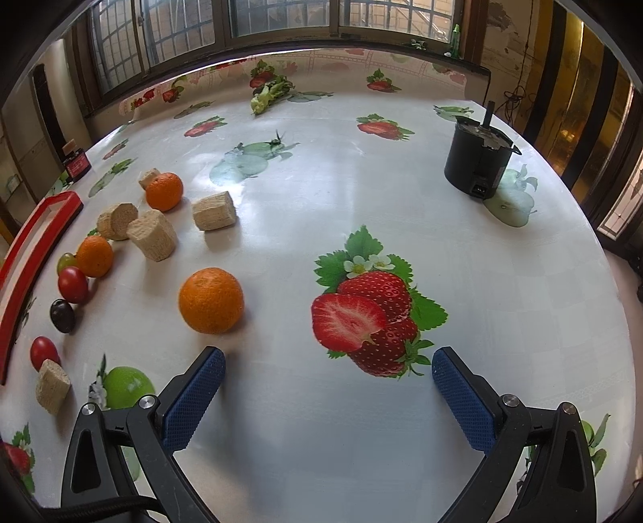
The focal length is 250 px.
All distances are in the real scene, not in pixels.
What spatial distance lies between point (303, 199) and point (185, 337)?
12.8 cm

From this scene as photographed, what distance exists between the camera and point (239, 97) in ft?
1.289

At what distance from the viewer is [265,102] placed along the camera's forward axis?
1.012 ft

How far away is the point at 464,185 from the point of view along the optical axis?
0.621 ft

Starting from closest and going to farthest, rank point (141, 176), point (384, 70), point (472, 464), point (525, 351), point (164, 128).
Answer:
point (472, 464)
point (525, 351)
point (141, 176)
point (164, 128)
point (384, 70)

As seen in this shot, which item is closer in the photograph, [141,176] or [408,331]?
[408,331]

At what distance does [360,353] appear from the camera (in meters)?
0.117

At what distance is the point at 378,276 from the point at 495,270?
0.089 metres

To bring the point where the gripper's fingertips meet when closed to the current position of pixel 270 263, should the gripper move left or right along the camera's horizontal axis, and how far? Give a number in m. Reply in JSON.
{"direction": "left", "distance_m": 0.036}

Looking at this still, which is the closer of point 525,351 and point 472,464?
point 472,464

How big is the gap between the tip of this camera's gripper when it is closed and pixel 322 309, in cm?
2.0

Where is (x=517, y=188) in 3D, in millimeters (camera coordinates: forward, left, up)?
(186, -193, 91)

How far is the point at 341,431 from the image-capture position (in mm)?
96

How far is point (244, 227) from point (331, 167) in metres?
0.099

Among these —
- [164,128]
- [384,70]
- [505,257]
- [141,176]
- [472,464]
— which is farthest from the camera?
[384,70]

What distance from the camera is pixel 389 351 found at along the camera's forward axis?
11.7 cm

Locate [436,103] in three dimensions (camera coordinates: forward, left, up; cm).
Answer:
(37.0, -21.7, 34.7)

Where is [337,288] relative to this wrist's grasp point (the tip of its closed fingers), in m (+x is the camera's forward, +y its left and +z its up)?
(0.009, -0.004, 0.030)

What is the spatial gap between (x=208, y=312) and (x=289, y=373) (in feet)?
0.158

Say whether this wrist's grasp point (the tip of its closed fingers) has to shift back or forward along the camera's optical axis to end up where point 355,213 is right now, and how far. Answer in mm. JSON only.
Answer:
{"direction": "forward", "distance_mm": 45}

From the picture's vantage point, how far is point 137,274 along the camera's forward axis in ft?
0.474

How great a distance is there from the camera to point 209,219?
0.506ft

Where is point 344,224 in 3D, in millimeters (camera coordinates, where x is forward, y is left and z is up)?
(167, -11, 36)

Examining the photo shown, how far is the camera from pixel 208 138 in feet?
0.873

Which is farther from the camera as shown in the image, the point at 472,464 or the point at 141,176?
the point at 141,176

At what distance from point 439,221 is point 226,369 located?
173 millimetres

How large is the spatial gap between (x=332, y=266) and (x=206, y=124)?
351 millimetres
